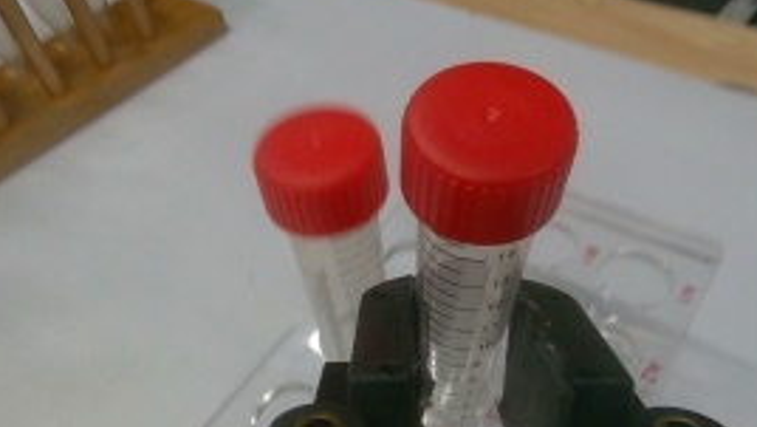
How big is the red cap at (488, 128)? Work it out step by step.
Physical size ≈ 1.8 cm
Edges: (488, 63), (488, 244)
Size in pixels = 244 - 63 = 181 px
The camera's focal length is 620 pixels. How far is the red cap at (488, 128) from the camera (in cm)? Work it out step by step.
Depth = focal length * physical size / size in pixels = 620 * 1.8 / 181 = 6.2 cm
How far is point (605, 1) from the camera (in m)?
0.394
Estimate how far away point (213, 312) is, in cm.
23.7
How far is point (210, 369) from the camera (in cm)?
22.2
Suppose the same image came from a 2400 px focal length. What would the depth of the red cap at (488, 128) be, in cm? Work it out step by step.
Depth = focal length * physical size / size in pixels = 2400 * 1.8 / 181 = 23.9 cm
